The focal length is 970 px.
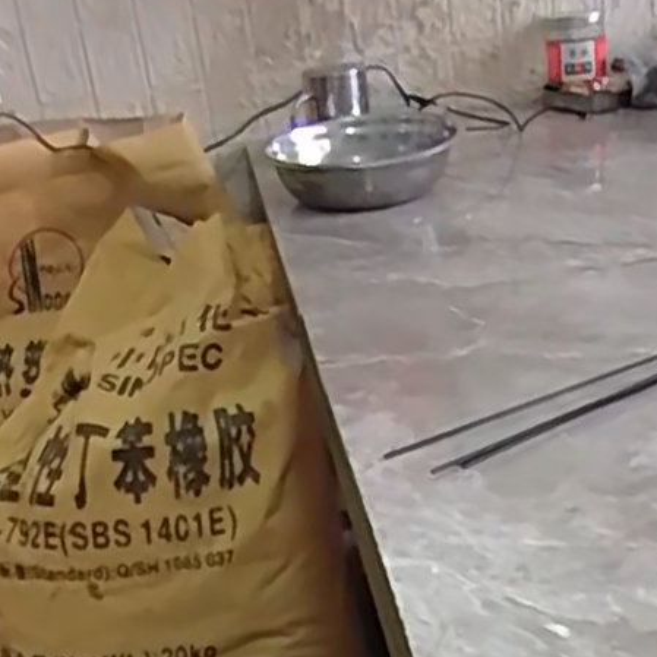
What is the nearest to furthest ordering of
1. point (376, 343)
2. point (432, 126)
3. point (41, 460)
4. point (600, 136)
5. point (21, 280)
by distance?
point (376, 343), point (41, 460), point (432, 126), point (600, 136), point (21, 280)

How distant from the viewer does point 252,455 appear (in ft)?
3.66

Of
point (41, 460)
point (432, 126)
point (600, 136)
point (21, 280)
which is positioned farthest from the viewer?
point (21, 280)

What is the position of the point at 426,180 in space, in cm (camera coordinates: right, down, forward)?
(11.3, -17.0, 110.6)

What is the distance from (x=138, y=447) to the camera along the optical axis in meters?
1.07

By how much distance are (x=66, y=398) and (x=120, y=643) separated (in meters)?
0.30

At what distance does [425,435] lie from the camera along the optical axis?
583 millimetres

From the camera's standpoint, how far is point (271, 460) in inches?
44.34

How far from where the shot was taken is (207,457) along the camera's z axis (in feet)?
3.58

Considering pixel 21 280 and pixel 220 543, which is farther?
pixel 21 280

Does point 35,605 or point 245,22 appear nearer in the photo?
point 35,605

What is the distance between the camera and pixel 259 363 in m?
1.12

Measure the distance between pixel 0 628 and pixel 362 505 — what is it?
750 mm

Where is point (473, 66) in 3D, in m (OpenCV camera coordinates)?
(0.253, -0.458, 1.675)

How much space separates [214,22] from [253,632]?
0.98m

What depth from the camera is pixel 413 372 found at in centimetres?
67.0

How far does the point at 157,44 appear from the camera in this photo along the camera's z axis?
5.126ft

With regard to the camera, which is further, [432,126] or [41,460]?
[432,126]

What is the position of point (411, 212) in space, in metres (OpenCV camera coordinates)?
(0.095, -0.132, 1.099)

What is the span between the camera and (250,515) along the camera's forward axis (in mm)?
1105

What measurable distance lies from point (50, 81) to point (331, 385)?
1.07 meters

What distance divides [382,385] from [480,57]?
1212 millimetres

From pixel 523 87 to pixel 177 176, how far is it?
0.63m
